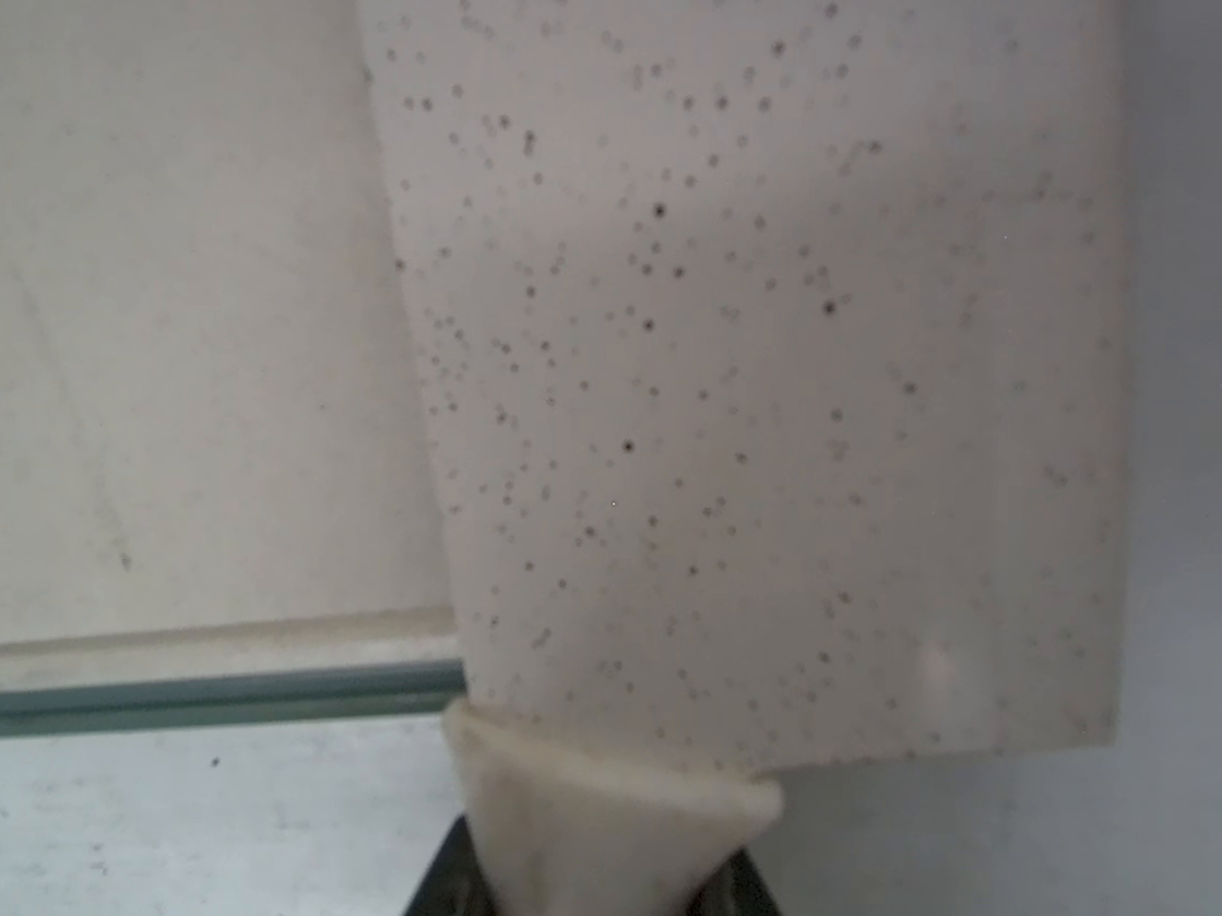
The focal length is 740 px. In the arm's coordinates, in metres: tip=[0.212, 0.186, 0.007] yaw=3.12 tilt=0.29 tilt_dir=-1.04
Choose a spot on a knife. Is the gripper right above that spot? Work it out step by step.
Knife: pixel (749, 298)
Going straight down, the gripper lands at: (574, 857)
Error right in the picture ≈ 0.018 m
Error up in the picture ≈ 0.067 m
Picture right, in the arm's axes = (cos(yaw), sin(yaw)) = (cos(3.12), sin(3.12)) = (-1.000, 0.022)
Picture up, in the arm's axes = (-sin(yaw), cos(yaw)) = (-0.022, -1.000)
Move = error right × picture right + error up × picture up = 0.018 × (-1.000, 0.022) + 0.067 × (-0.022, -1.000) = (-0.019, -0.067) m
Target = tip + move = (0.212, 0.186) + (-0.019, -0.067) = (0.193, 0.119) m
Length of the move = √((-0.019)² + (-0.067)²) = 0.070 m
Lined up (within 0.02 m)? 0.070 ≥ 0.02, so no
